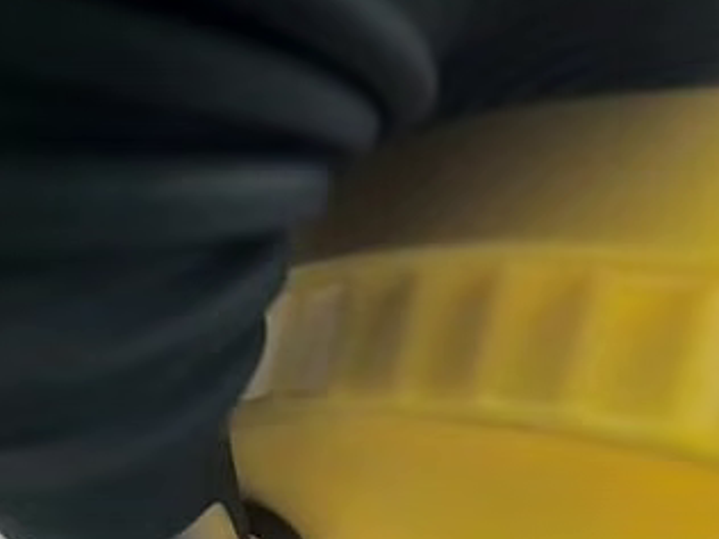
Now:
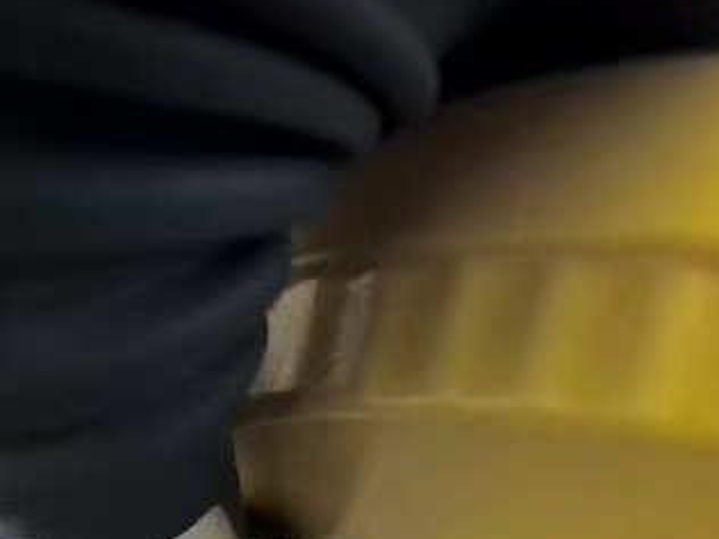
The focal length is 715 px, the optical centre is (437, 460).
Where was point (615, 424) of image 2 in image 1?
moved
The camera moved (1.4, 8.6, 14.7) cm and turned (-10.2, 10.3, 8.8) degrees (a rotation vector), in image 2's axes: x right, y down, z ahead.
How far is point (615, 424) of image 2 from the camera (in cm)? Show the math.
In image 1: it moved, so can't triangulate
Depth by eye ≈ 6.8 cm
